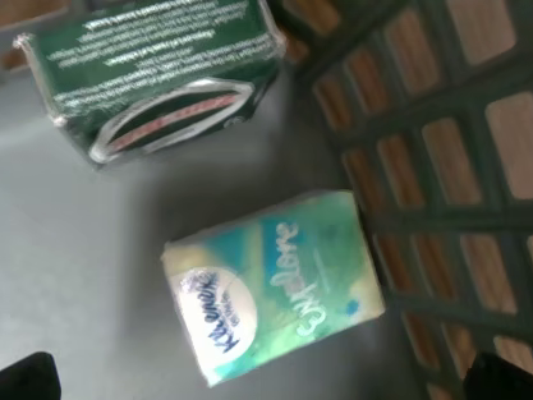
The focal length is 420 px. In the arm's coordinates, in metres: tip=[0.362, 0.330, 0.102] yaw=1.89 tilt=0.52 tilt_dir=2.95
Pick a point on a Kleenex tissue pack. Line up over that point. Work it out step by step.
Kleenex tissue pack: pixel (274, 279)
Spot straight below the gripper: (216, 325)
Offset right in the image ≈ 0.020 m
Offset up in the image ≈ 0.016 m
Image right, in the arm's axes = (cos(yaw), sin(yaw)) = (cos(1.89), sin(1.89)) = (-0.314, 0.949)
Image up, in the arm's axes = (-sin(yaw), cos(yaw)) = (-0.949, -0.314)
Move = offset right × image right + offset up × image up = 0.020 × (-0.314, 0.949) + 0.016 × (-0.949, -0.314) = (-0.021, 0.014) m
Goal = tip + move = (0.362, 0.330) + (-0.021, 0.014) = (0.341, 0.344) m
Distance to move = √((-0.021)² + 0.014²) = 0.025 m
Lined up to begin with (within 0.02 m)? 0.025 ≥ 0.02, so no
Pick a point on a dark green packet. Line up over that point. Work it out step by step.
Dark green packet: pixel (155, 72)
Spot straight below the gripper: (216, 325)
Offset right in the image ≈ -0.023 m
Offset up in the image ≈ 0.074 m
Image right, in the arm's axes = (cos(yaw), sin(yaw)) = (cos(1.89), sin(1.89)) = (-0.314, 0.949)
Image up, in the arm's axes = (-sin(yaw), cos(yaw)) = (-0.949, -0.314)
Move = offset right × image right + offset up × image up = -0.023 × (-0.314, 0.949) + 0.074 × (-0.949, -0.314) = (-0.063, -0.045) m
Goal = tip + move = (0.362, 0.330) + (-0.063, -0.045) = (0.299, 0.285) m
Distance to move = √((-0.063)² + (-0.045)²) = 0.077 m
Lined up to begin with (within 0.02 m)? 0.077 ≥ 0.02, so no
